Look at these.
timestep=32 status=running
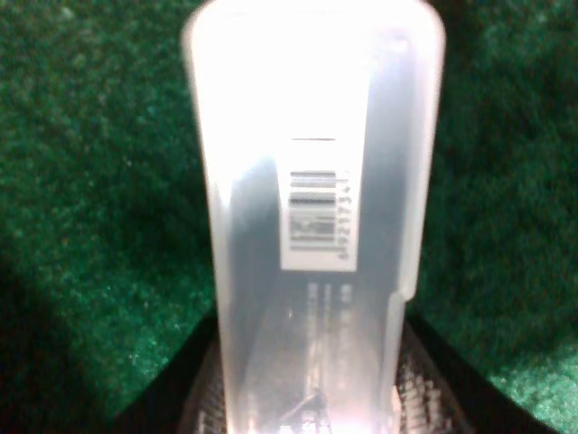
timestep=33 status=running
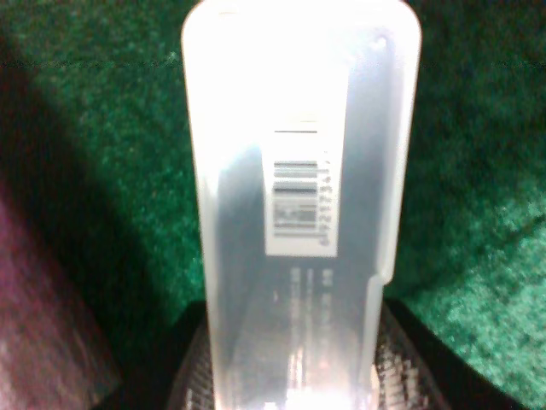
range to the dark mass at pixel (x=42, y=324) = 6 inches
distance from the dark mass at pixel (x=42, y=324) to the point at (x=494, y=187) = 6 inches
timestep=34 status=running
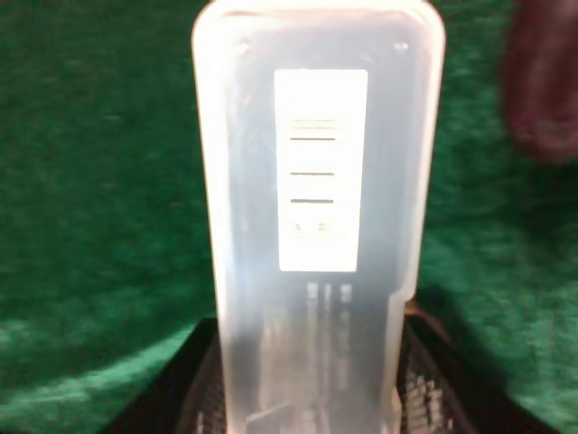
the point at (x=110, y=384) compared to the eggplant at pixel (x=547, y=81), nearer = The eggplant at pixel (x=547, y=81)
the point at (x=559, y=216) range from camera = 10 inches
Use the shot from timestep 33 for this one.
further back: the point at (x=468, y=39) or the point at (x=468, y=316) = The point at (x=468, y=316)
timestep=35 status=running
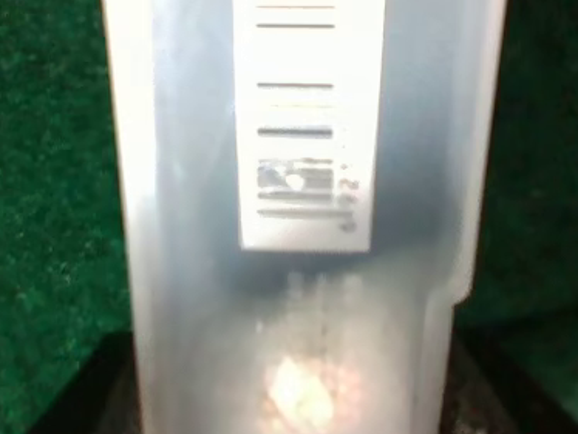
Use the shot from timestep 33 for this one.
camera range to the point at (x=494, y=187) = 6 inches
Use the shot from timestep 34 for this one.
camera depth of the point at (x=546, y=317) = 10 inches
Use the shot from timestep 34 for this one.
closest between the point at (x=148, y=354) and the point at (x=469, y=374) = The point at (x=469, y=374)
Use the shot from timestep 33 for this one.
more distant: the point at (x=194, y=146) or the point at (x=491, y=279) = The point at (x=491, y=279)
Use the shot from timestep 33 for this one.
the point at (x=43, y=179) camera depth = 6 inches
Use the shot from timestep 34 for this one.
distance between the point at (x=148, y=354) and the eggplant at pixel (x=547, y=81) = 10 inches
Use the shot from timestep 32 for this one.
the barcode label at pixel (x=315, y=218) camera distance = 3 inches
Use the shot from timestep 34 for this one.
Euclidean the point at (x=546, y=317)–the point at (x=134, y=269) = 8 inches
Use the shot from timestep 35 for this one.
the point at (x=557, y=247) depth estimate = 6 inches
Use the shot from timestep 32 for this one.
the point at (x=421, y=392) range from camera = 3 inches
